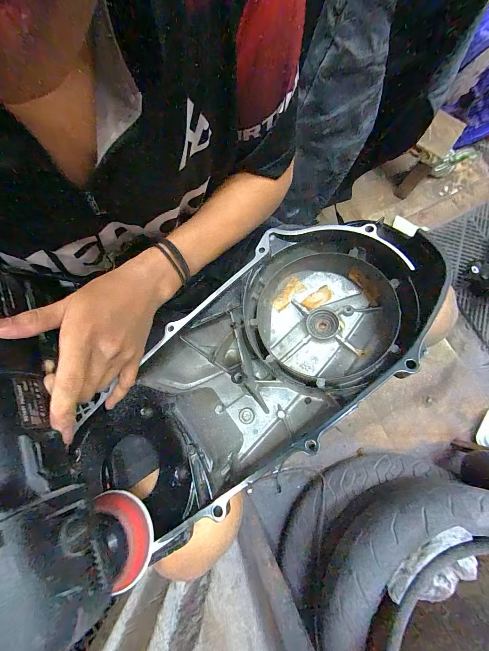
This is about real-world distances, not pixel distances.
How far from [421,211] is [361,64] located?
24.88 inches

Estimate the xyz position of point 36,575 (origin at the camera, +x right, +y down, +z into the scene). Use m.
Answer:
(-0.110, 0.132, 0.142)

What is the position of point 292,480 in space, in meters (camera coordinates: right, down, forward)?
(0.123, 0.398, 0.696)

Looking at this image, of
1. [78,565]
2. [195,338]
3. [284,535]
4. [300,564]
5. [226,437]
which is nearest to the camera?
[78,565]

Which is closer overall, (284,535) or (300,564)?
(300,564)

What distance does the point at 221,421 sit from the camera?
0.969 ft

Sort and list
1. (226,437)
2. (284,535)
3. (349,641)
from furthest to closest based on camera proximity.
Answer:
(284,535) > (349,641) > (226,437)

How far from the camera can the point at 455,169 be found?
2.940 ft

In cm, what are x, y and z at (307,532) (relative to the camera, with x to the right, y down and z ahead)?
(13.5, 44.3, 57.7)

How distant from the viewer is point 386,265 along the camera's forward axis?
28.8cm

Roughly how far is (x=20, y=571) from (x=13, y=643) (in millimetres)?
30

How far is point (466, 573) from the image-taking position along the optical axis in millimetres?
355

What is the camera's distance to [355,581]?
0.391 metres

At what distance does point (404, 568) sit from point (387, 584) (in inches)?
1.30

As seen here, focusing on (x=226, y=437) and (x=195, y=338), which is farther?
(x=195, y=338)

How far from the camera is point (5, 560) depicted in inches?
5.45

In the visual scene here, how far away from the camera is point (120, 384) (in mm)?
280

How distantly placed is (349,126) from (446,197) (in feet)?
2.174

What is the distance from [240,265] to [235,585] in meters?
0.525

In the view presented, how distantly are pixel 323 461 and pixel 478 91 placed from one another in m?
1.054

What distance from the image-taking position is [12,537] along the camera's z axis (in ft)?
0.470

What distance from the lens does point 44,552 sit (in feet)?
0.493

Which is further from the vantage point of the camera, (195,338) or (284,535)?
(284,535)
